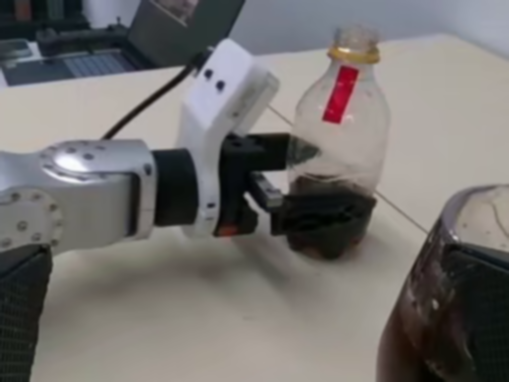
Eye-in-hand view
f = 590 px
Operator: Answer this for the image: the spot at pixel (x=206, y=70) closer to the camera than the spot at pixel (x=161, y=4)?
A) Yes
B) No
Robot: A)
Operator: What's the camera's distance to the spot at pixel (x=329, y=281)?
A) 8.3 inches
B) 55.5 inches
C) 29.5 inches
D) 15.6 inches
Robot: D)
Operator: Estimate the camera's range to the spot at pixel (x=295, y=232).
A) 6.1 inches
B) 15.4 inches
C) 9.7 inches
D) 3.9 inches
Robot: B)
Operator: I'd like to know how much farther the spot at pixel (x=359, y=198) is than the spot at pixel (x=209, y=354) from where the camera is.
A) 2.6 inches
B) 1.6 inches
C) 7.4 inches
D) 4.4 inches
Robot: A)
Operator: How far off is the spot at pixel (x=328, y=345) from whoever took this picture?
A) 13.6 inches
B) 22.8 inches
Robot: A)
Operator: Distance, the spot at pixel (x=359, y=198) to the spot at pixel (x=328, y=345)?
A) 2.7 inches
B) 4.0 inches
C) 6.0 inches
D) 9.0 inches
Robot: B)
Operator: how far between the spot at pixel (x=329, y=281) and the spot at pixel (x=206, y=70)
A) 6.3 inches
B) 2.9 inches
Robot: A)
